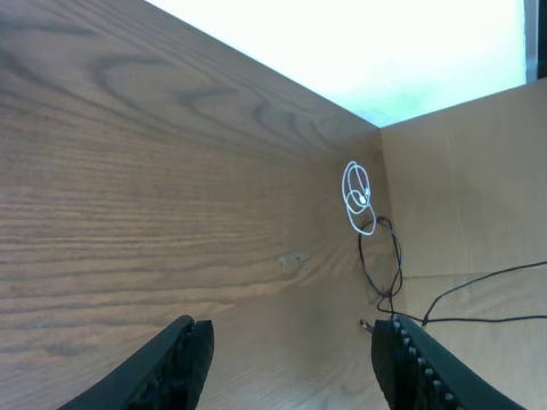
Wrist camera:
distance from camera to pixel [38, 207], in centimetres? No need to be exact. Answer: Maybe 30 cm.
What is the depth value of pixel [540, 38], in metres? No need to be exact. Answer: Maybe 0.72 m.
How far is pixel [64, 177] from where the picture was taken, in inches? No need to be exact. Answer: Roughly 12 in.
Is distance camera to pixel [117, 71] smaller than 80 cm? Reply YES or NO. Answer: YES
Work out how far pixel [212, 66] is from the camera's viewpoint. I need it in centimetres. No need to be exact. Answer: Maybe 49 cm.
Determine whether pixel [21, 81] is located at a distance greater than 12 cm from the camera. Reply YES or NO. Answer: YES
